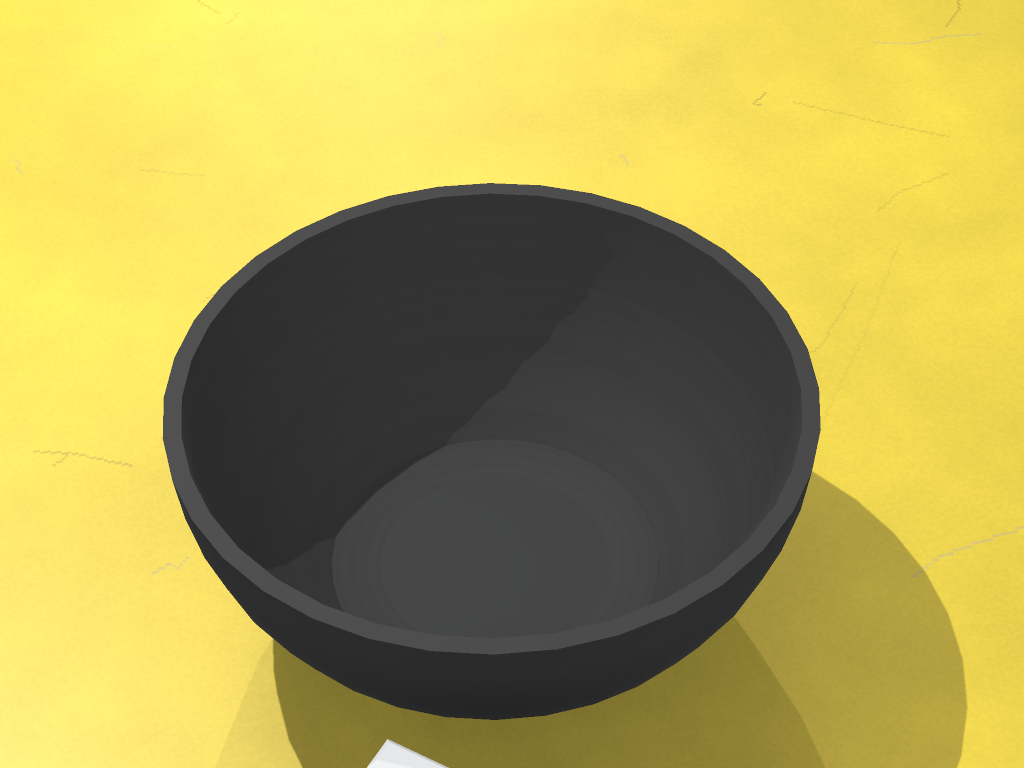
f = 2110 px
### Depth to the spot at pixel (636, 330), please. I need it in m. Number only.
0.39

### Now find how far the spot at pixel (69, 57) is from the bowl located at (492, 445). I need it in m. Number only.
0.16

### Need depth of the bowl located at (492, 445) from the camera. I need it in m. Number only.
0.40

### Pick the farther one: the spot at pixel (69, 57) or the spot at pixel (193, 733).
spot at pixel (69, 57)

